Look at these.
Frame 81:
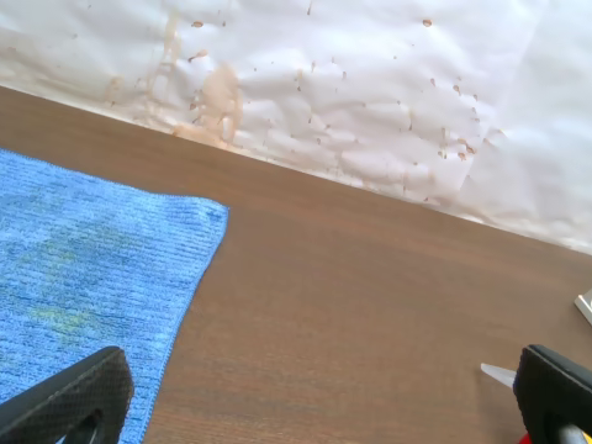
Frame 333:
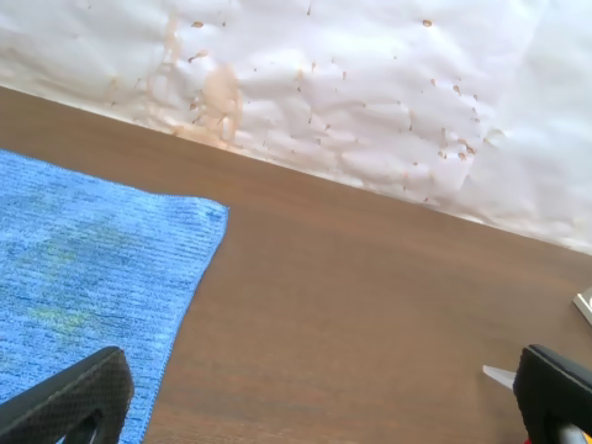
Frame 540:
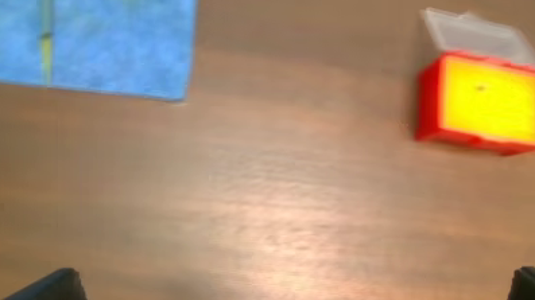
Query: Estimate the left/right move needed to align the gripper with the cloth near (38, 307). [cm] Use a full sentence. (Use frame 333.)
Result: The lateral shift required before the jaws line up with the cloth near (38, 307) is 20.5 centimeters to the left.
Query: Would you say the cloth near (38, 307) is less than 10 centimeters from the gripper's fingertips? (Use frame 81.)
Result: no
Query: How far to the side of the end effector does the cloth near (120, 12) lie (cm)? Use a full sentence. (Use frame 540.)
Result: Centering the tool tip on the cloth near (120, 12) calls for a sideways translation of 19.8 centimeters to the left.
